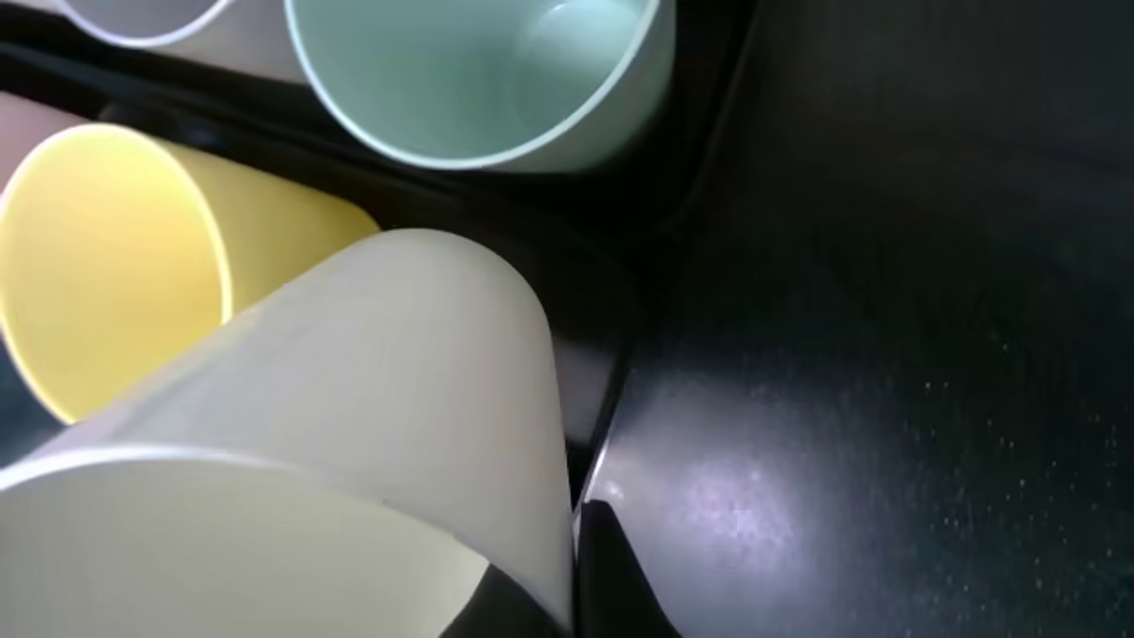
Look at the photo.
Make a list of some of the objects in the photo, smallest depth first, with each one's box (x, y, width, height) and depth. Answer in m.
1. yellow cup: [0, 124, 377, 300]; 0.152 m
2. black tray: [0, 0, 757, 275]; 0.173 m
3. black tray: [0, 43, 641, 451]; 0.180 m

